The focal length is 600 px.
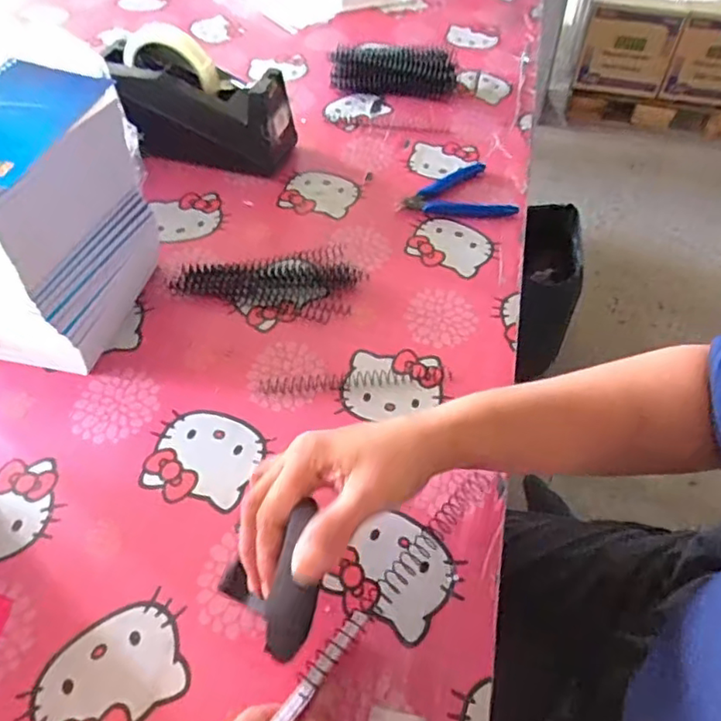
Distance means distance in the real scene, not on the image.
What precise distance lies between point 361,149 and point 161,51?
226 millimetres

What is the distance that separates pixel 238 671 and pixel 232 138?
491 mm

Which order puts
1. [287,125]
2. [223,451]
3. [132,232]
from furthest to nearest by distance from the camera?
[287,125] > [132,232] > [223,451]

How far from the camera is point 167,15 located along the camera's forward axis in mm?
922

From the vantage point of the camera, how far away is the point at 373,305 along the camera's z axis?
53.1 cm

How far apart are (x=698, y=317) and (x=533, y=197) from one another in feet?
2.248

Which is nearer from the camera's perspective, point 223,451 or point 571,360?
point 223,451

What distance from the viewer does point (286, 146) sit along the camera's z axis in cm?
65.5

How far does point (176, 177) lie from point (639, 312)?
1.441 m

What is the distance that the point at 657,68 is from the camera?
2.024 metres

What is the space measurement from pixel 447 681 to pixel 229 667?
127mm

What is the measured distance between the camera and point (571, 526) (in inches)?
19.60

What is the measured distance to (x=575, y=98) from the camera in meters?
2.191

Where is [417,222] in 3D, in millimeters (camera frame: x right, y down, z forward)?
(57, -140, 604)

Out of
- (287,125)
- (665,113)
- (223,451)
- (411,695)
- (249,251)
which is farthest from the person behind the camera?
(665,113)

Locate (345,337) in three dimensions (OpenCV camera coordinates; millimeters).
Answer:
(-12, -20, 509)

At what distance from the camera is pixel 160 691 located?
0.354 m

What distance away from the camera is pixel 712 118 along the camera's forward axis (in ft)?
7.186

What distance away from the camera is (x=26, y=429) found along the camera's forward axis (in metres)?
0.459

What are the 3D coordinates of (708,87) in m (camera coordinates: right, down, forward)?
(1.236, -0.967, 2.062)

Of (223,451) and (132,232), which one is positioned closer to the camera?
(223,451)

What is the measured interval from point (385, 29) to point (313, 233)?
0.483 metres
